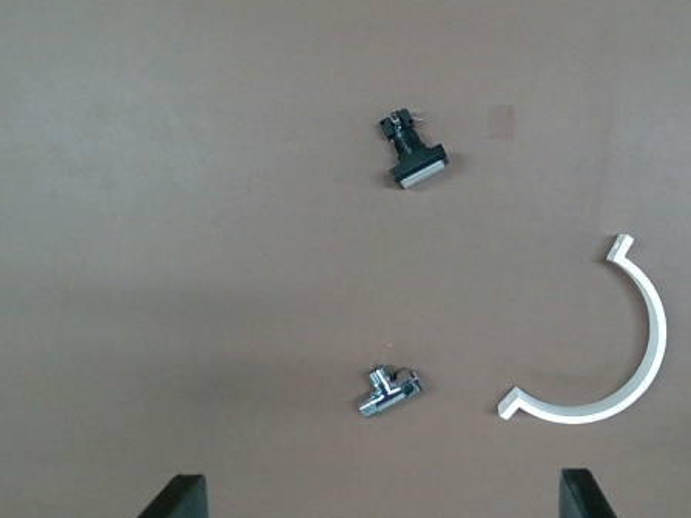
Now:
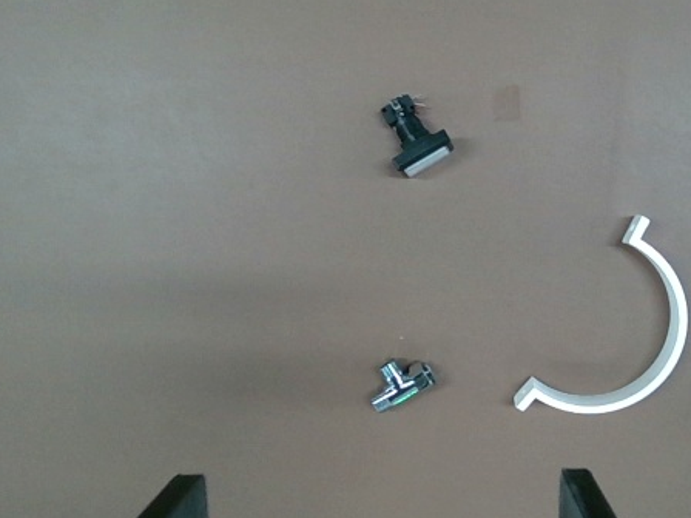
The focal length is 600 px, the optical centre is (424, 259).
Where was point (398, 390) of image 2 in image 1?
[385, 396]
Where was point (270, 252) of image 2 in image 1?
[264, 256]
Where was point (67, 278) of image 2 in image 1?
[57, 275]
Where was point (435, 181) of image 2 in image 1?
[430, 193]
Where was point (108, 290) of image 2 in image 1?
[99, 288]
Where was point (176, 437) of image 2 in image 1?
[161, 437]
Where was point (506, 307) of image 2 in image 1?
[493, 318]
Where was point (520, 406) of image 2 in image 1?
[504, 414]
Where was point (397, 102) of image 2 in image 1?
[395, 116]
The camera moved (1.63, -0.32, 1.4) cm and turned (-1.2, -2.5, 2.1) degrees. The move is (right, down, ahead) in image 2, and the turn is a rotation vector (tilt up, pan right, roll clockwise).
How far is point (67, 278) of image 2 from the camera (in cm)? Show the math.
In image 1: (57, 275)
Lens distortion: small
Without the rotation = (57, 275) rotated by (1.2, 2.5, -2.1) degrees = (93, 275)
Disparity in x = 93 - 67 = 26 px
Pixels from centre = 93 - 424 = -331 px
Depth = (focal length * move right - pixels from centre * move ahead) / disparity = (600 * 1.63 - (-331) * 1.4) / 26 = (978 - (-463.4)) / 26 = 1441.4 / 26 = 55.4 cm
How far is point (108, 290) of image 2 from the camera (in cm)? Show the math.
In image 1: (99, 288)
Lens distortion: small
Without the rotation = (99, 288) rotated by (1.2, 2.5, -2.1) degrees = (133, 286)
Disparity in x = 133 - 108 = 25 px
Pixels from centre = 133 - 424 = -291 px
Depth = (focal length * move right - pixels from centre * move ahead) / disparity = (600 * 1.63 - (-291) * 1.4) / 25 = (978 - (-407.4)) / 25 = 1385.4 / 25 = 55.4 cm
